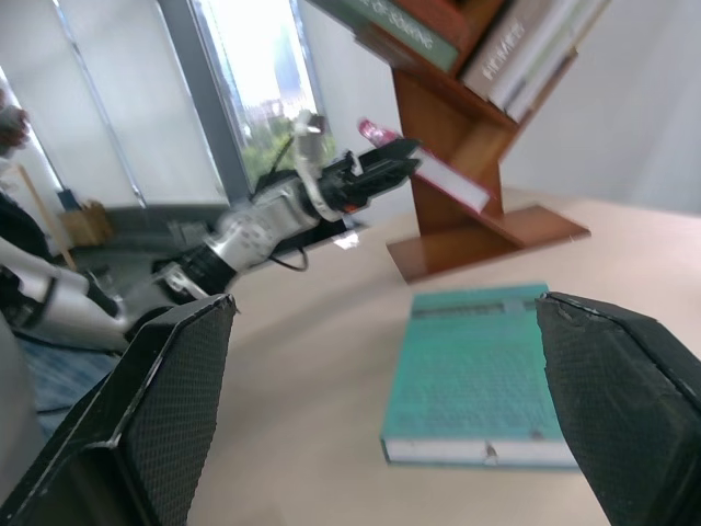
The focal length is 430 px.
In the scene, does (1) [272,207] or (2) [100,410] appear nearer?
(2) [100,410]

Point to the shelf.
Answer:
[461, 218]

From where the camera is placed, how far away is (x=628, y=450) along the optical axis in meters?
0.067

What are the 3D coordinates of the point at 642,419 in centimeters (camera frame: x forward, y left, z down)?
(6.4, -4.4, 2.3)

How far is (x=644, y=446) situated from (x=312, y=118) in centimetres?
43.0

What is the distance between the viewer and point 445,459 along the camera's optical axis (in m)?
0.342

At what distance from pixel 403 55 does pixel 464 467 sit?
0.474 meters

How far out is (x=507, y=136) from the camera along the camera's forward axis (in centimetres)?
57.9

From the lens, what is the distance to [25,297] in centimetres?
39.9

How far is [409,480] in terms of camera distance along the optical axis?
13.77 inches

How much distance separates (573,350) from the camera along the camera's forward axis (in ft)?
0.276

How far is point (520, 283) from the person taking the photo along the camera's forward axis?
565mm

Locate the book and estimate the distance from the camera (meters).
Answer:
(438, 176), 0.501 meters

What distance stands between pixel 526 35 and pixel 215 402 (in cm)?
59.9

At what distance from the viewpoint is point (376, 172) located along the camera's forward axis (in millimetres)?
466

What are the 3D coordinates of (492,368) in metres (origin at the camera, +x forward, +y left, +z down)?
(0.382, -0.131, 0.094)

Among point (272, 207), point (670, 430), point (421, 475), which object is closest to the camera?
point (670, 430)

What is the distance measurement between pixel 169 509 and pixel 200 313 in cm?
3.4

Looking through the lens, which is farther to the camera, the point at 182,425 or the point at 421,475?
the point at 421,475
